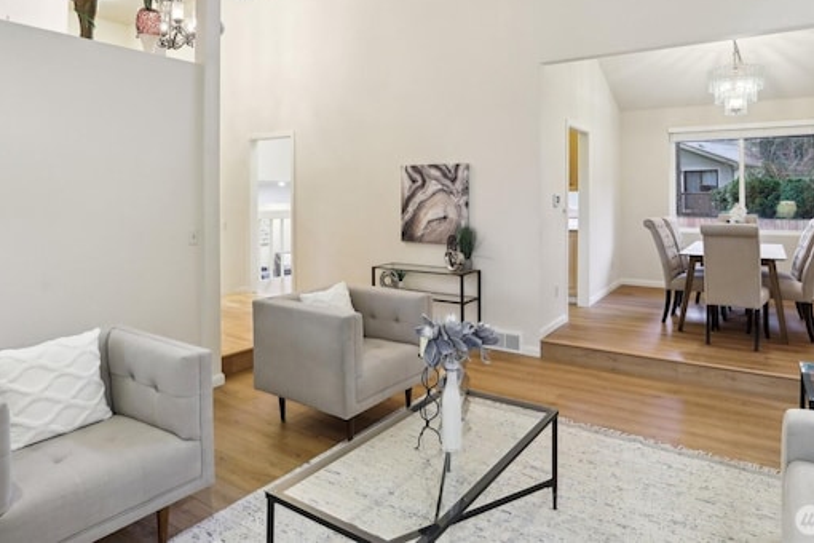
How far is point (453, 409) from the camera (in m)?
2.041
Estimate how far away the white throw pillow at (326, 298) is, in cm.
350.2
